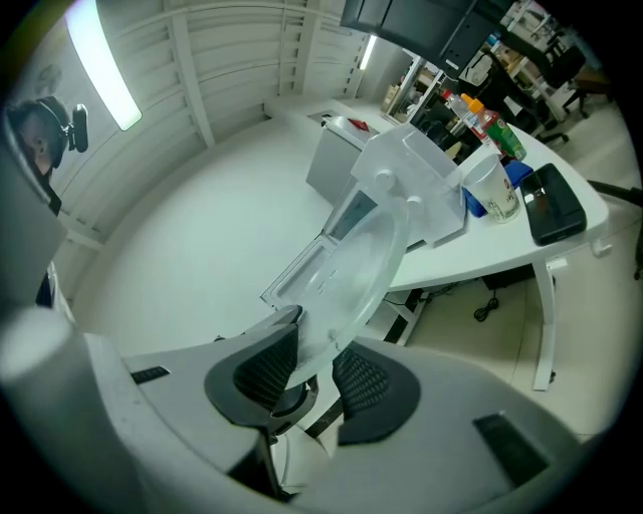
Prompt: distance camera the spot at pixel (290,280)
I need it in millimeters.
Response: 558 millimeters

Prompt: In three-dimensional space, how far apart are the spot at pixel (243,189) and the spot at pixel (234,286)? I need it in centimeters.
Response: 91.7 centimeters

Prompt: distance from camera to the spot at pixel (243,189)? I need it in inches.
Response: 51.6 inches

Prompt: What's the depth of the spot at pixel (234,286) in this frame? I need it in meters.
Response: 1.028 meters

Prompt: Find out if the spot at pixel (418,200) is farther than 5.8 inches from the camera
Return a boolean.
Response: true

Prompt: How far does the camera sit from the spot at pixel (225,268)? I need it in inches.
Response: 41.6 inches

